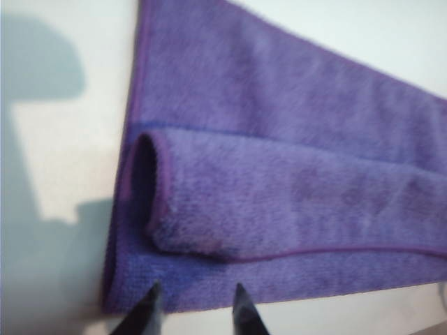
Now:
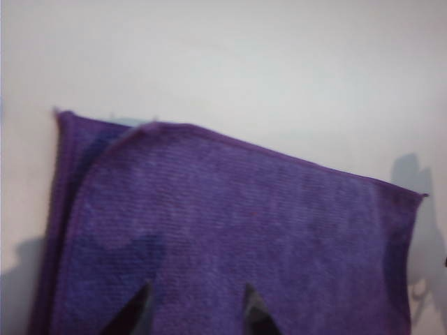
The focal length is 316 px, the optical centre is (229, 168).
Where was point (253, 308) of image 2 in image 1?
on the gripper
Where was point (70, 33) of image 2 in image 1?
out of view
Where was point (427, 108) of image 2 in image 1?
out of view
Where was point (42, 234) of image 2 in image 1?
[128, 65]
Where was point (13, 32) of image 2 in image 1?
out of view
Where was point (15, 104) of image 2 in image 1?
out of view
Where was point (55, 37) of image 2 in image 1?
out of view
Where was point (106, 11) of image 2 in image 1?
out of view
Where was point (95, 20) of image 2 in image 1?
out of view
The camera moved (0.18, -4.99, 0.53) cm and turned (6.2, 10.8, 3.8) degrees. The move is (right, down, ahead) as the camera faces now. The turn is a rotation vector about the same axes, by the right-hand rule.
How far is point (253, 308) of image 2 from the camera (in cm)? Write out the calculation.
Same point in image 1: it moves with the camera, so can't triangulate
Depth by eye ≈ 8.6 cm
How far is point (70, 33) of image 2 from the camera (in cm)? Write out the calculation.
Same point in image 1: out of view, so can't triangulate
Depth by eye ≈ 12.6 cm
